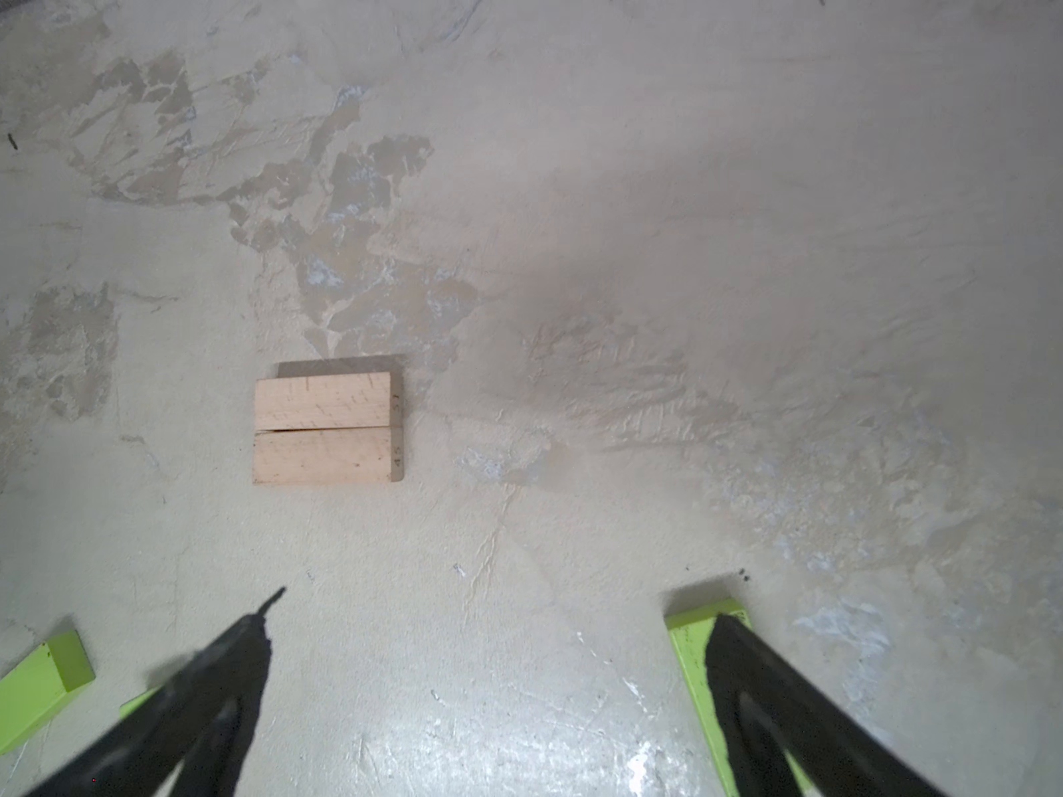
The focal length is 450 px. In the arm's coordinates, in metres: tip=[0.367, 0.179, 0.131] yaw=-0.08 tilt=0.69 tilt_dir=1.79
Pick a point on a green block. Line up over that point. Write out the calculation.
Green block: pixel (32, 693)
Going straight down, the gripper lands at: (543, 559)
Error right in the picture ≈ -0.271 m
Error up in the picture ≈ -0.069 m
Picture right, in the arm's axes = (cos(yaw), sin(yaw)) = (cos(-0.08), sin(-0.08)) = (0.997, -0.080)
Picture up, in the arm's axes = (-sin(yaw), cos(yaw)) = (0.080, 0.997)
Move = error right × picture right + error up × picture up = -0.271 × (0.997, -0.080) + (-0.069) × (0.080, 0.997) = (-0.276, -0.047) m
Target = tip + move = (0.367, 0.179) + (-0.276, -0.047) = (0.091, 0.132) m
Distance to move = √((-0.276)² + (-0.047)²) = 0.280 m
Lined up to begin with (within 0.02 m)? 0.280 ≥ 0.02, so no
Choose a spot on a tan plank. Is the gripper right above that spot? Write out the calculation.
Tan plank: pixel (320, 455)
Going straight down, the gripper lands at: (543, 559)
Error right in the picture ≈ -0.105 m
Error up in the picture ≈ 0.045 m
Picture right, in the arm's axes = (cos(yaw), sin(yaw)) = (cos(-0.08), sin(-0.08)) = (0.997, -0.080)
Picture up, in the arm's axes = (-sin(yaw), cos(yaw)) = (0.080, 0.997)
Move = error right × picture right + error up × picture up = -0.105 × (0.997, -0.080) + 0.045 × (0.080, 0.997) = (-0.101, 0.053) m
Target = tip + move = (0.367, 0.179) + (-0.101, 0.053) = (0.266, 0.232) m
Distance to move = √((-0.101)² + 0.053²) = 0.114 m
Lined up (within 0.02 m)? 0.114 ≥ 0.02, so no
